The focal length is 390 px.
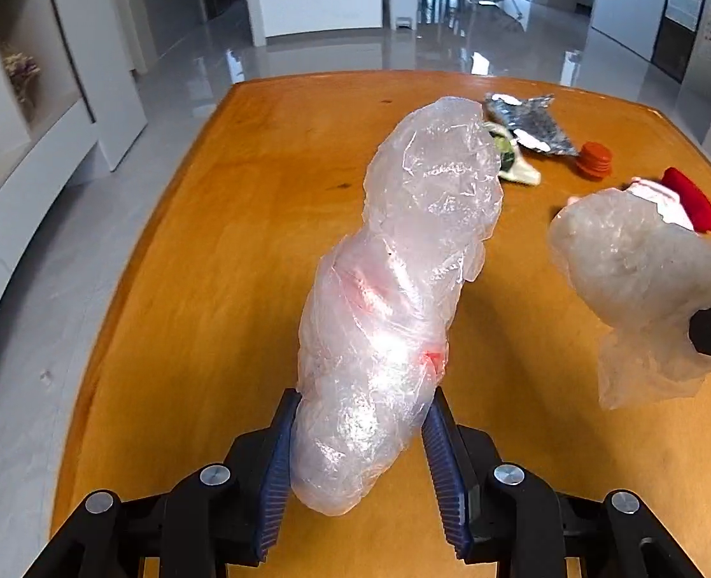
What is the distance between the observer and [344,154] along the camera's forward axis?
37.1cm

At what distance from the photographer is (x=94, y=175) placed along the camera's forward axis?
1189mm

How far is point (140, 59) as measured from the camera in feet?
6.489

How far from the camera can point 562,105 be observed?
0.467m

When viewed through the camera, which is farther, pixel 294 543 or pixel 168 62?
pixel 168 62

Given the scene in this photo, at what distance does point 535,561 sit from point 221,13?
175.42 inches

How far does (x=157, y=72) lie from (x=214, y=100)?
940 millimetres

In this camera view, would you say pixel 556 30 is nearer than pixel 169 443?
No

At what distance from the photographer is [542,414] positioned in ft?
0.661

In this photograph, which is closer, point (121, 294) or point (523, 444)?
point (523, 444)

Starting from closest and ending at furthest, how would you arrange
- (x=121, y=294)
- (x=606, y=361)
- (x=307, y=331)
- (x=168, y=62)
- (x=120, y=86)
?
(x=307, y=331) → (x=606, y=361) → (x=121, y=294) → (x=120, y=86) → (x=168, y=62)

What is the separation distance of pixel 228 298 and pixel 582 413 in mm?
241

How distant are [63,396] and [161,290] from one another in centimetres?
67.8

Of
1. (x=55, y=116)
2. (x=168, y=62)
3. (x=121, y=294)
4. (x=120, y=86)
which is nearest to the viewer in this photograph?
(x=121, y=294)

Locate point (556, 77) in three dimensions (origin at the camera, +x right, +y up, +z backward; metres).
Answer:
(1.151, 1.255, -1.844)

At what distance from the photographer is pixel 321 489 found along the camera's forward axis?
85 millimetres

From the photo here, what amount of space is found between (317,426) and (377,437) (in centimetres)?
1.4

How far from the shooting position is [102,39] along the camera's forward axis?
38.48 inches

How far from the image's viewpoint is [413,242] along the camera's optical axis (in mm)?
97

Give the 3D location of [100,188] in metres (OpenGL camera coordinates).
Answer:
(-0.905, 0.374, -1.162)

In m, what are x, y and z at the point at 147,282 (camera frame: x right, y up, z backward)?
(-0.161, 0.007, -0.277)

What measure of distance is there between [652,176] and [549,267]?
0.263m

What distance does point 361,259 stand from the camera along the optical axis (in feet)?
0.320
